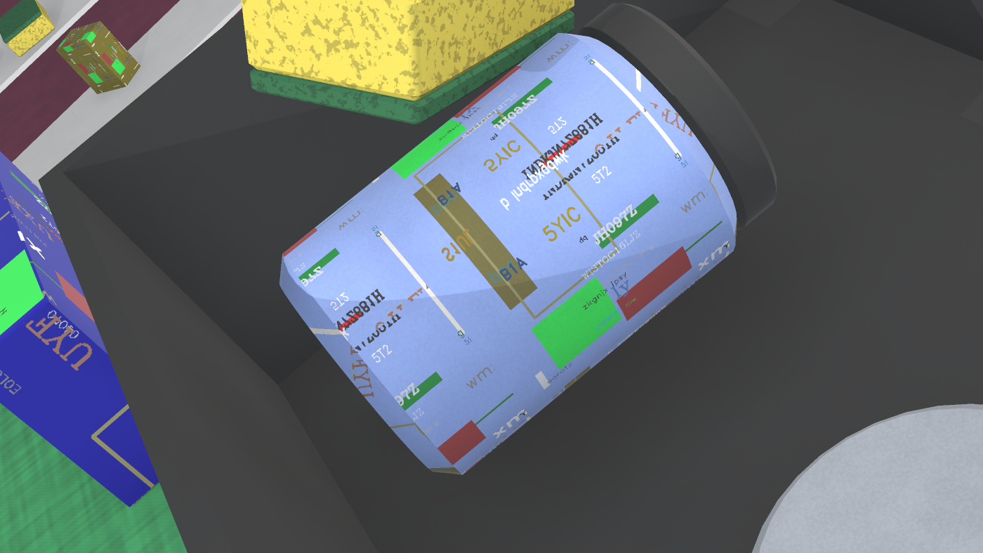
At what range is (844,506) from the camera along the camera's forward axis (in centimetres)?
29.7

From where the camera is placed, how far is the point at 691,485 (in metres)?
0.369

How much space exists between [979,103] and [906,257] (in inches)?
2.42

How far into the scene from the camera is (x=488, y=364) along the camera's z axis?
348 millimetres

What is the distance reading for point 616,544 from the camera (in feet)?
1.210

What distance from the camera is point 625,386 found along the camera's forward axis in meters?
0.407

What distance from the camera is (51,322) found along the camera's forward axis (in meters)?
0.460

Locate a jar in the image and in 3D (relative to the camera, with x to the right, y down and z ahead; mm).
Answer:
(531, 234), at (10, -11, 345)

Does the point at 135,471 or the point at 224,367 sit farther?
the point at 135,471

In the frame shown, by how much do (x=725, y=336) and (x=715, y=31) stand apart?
0.505ft

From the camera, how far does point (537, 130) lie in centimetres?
35.2

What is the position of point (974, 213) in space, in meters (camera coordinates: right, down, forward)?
(0.137, -0.018, 0.380)

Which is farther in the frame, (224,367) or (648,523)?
(224,367)

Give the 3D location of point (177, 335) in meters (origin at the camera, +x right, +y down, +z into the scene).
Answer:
(-0.092, 0.017, 0.393)

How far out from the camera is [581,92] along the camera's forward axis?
353mm

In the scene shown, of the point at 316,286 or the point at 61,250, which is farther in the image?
the point at 61,250

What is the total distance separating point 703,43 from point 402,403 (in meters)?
0.225

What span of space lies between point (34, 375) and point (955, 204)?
30.8cm
